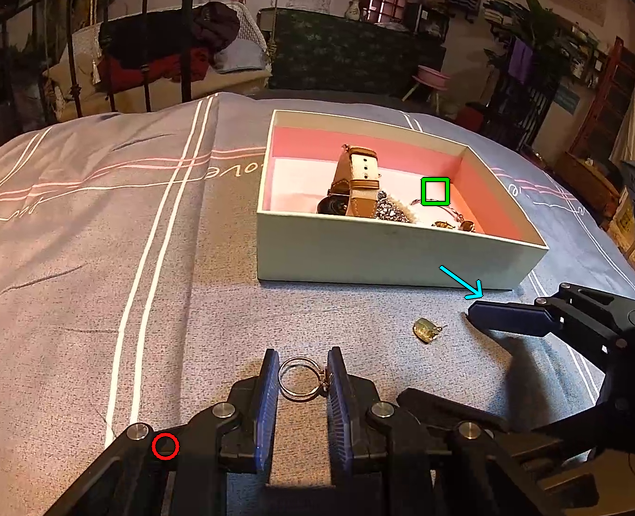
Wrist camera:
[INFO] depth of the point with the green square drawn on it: 270mm
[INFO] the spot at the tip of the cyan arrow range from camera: 183mm
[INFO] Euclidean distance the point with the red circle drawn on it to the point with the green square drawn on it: 292mm
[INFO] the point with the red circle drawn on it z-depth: 57mm
